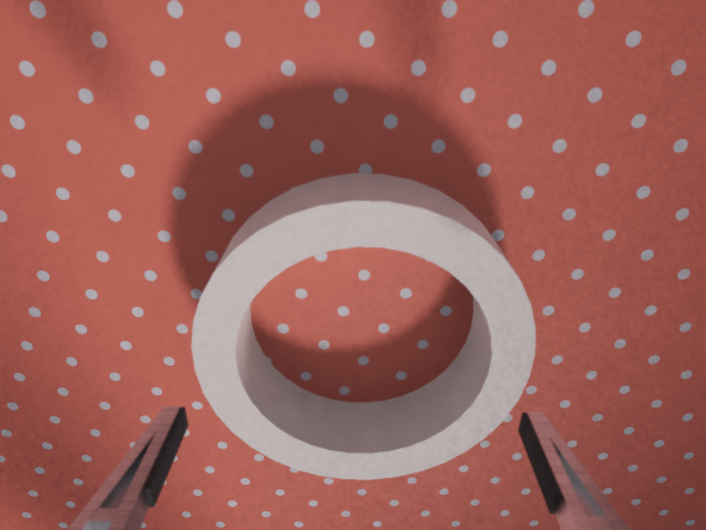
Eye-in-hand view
**Estimate how far from the lens the point at (213,122) is. Roughly is fine. Write numbers in words.**
Fourteen centimetres.

**Depth reading at the point at (1,20)? Roughly is fine. Write numbers in words.**
Twelve centimetres.

**Where along the depth axis is the point at (151,298), counting from the camera? Roughly is fine. Write numbers in words.**
Sixteen centimetres.

**Determine whether the point at (4,360) is positioned farther from the camera than the point at (464,170). Answer yes or no.**
Yes.

**Would you say the point at (664,105) is behind the point at (49,354), depth-wise, from the camera's view? Answer yes or no.**
No.

